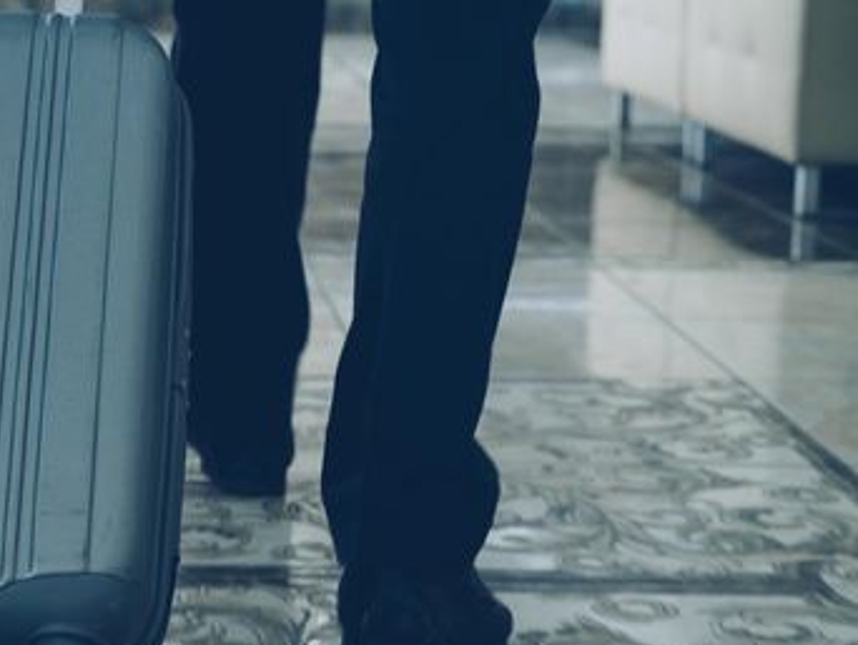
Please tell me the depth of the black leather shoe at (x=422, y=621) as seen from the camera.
261.2 cm
